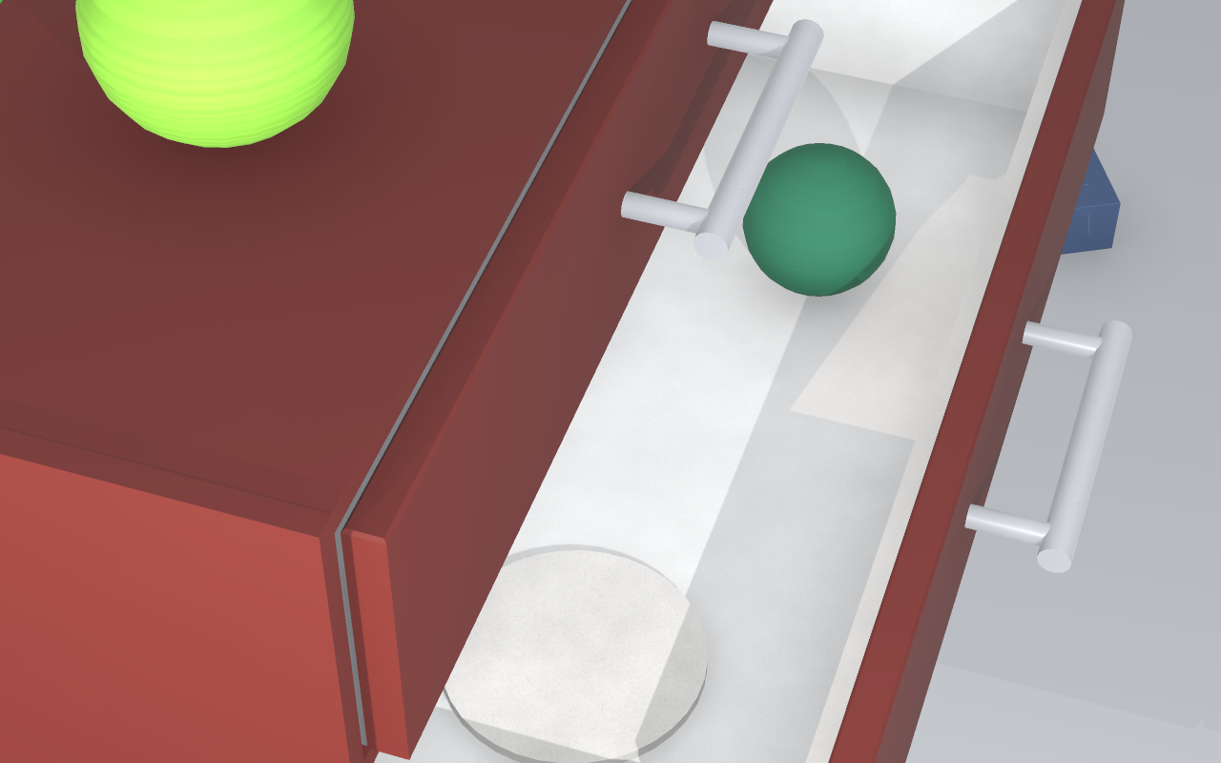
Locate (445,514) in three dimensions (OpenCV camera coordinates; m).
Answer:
(-0.042, 0.034, 0.625)

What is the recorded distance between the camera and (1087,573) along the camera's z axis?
963 millimetres

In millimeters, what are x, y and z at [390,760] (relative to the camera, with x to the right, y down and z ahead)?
(-69, 120, 766)

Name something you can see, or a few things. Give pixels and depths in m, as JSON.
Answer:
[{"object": "ball", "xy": [819, 219], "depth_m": 0.873}]

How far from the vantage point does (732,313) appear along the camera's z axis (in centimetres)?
90.7

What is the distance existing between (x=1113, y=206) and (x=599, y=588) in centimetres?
38.0

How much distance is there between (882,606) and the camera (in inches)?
27.42

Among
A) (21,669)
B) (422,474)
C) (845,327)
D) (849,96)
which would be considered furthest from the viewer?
(849,96)

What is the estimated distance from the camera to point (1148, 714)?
91.5cm

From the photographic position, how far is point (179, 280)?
0.631 meters

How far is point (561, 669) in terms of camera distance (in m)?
0.786

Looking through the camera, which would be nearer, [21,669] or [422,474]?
[422,474]

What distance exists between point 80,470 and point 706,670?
0.267m

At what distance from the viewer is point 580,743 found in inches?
30.14

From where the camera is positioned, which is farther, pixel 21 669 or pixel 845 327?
pixel 845 327

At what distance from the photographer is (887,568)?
0.727 meters

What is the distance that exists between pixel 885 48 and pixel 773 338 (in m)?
0.160

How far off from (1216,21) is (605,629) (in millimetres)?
578
